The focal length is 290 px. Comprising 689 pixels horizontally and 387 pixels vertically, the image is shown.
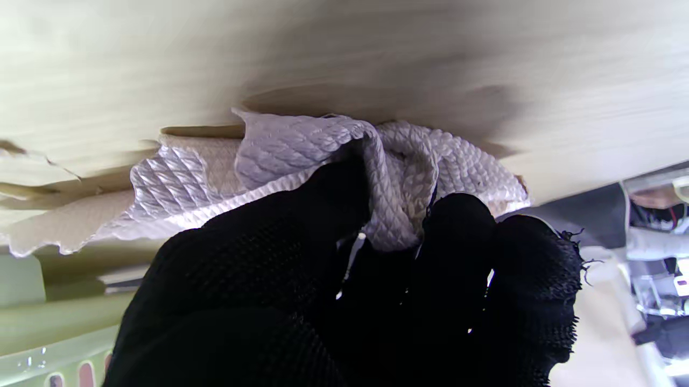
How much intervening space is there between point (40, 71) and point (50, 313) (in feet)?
0.62

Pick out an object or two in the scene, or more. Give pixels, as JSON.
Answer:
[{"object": "quilted cloth", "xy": [302, 156]}]

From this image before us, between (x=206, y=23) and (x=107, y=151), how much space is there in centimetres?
5.3

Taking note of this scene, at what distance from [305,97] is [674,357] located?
693 millimetres

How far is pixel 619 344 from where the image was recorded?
1.500 feet

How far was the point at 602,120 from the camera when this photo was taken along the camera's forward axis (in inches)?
5.05

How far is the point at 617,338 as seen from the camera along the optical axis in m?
0.46

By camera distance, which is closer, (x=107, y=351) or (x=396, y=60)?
(x=396, y=60)

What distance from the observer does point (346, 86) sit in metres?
0.07

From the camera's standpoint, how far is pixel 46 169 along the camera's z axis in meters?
0.08

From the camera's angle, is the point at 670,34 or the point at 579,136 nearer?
the point at 670,34

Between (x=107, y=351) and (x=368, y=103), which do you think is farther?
(x=107, y=351)

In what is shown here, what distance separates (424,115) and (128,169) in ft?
0.30

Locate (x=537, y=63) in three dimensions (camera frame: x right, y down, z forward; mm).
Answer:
(51, -34, 73)

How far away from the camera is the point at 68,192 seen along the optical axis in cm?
9.8

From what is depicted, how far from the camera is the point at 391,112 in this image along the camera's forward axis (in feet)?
0.28

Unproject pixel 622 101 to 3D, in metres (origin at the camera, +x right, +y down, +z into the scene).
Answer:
(0.110, -0.038, 0.111)

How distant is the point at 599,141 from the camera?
0.542ft
